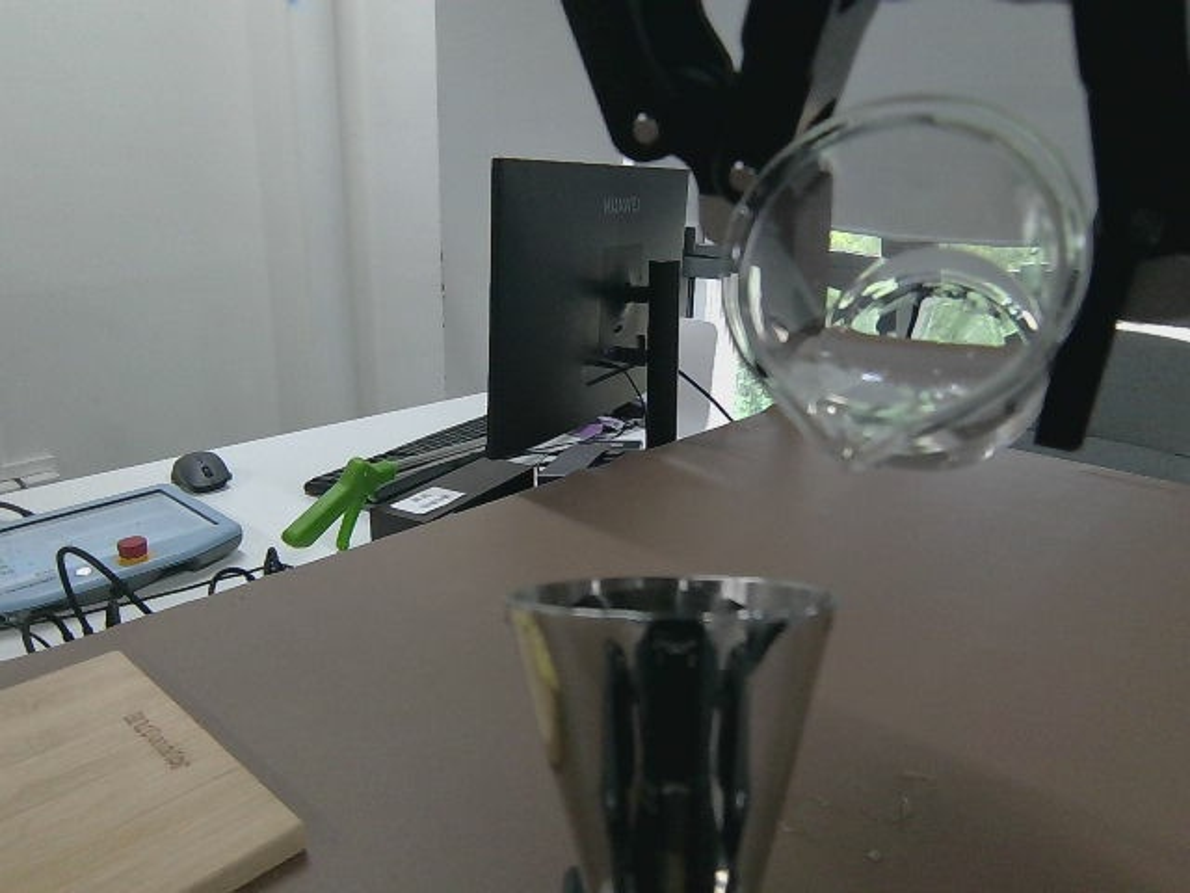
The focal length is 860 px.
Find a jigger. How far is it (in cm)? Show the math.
Position in the image: (672, 728)
Edges: (542, 734), (802, 734)
Apparent size = 802 − 542 = 260 px
True size ≈ 4.4 cm
Distance = focal length × true size ÷ apparent size = 860 × 4.4 ÷ 260 = 14.6 cm
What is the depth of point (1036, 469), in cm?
106.3
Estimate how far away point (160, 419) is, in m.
2.567
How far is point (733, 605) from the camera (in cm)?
17.6
